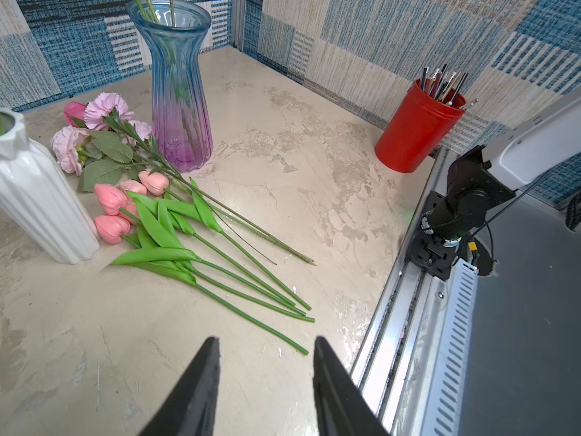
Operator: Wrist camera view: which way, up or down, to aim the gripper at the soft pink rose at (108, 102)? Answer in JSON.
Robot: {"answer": "up"}
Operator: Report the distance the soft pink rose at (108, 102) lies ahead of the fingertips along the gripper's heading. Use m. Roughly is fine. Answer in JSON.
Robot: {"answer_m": 0.35}
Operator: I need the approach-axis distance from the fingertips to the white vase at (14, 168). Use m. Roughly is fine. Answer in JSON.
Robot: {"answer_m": 0.14}
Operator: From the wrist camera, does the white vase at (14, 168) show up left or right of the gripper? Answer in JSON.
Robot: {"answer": "left"}
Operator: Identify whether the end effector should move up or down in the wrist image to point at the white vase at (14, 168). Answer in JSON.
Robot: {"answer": "up"}
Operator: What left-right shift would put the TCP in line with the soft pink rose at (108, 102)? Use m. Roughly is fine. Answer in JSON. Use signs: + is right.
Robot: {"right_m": -0.25}
